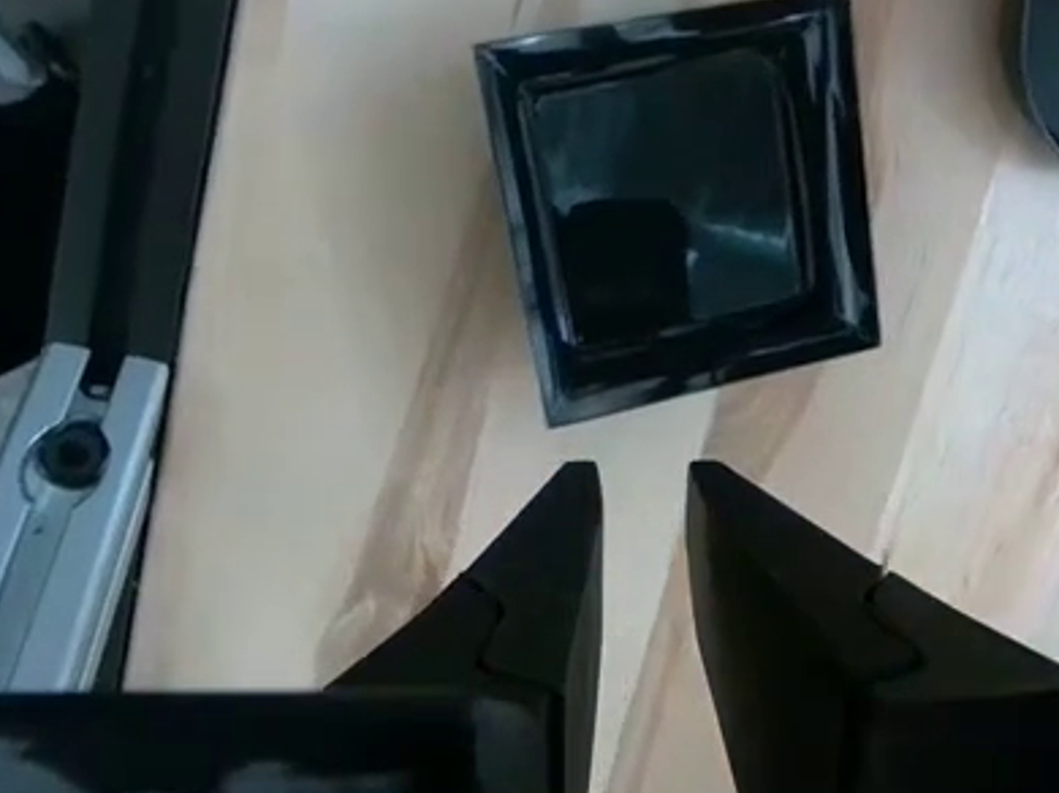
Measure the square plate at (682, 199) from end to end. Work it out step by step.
Physical size ≈ 6.0 cm
Opposite edges: (659, 15), (720, 385)
Size in pixels = √((720 − 659)² + (385 − 15)²) = 375 px
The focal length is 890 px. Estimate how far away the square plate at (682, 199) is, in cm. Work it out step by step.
Distance from the camera = focal length × physical size / size in pixels = 890 × 6.0 / 375 = 14.2 cm
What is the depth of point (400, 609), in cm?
16.7
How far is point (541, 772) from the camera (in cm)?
5.1
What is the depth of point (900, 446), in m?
0.18
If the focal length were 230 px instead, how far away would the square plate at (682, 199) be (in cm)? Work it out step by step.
Distance from the camera = focal length × physical size / size in pixels = 230 × 6.0 / 375 = 3.7 cm
